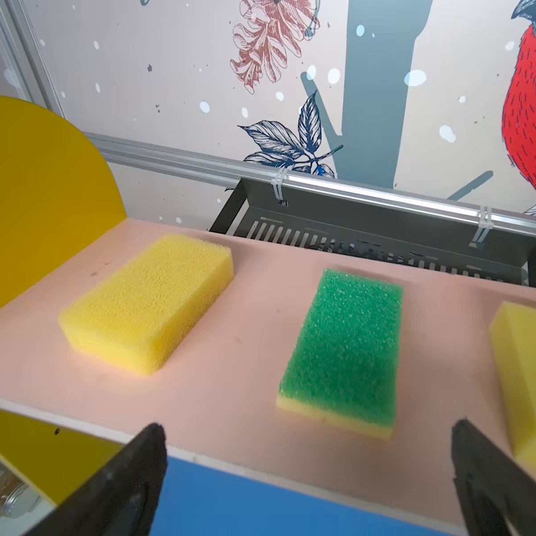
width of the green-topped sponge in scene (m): 0.06
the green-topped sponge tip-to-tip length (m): 0.11
